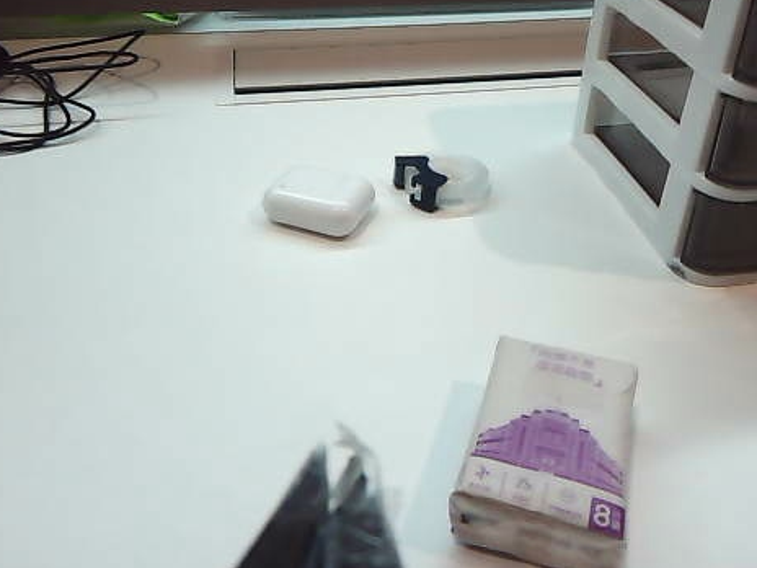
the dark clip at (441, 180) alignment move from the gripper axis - right 1 inch, down 5 inches
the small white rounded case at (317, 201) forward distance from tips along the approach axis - 11 inches
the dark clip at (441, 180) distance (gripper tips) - 13 inches
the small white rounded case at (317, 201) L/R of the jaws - left
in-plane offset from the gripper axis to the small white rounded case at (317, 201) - left 2 inches, down 5 inches
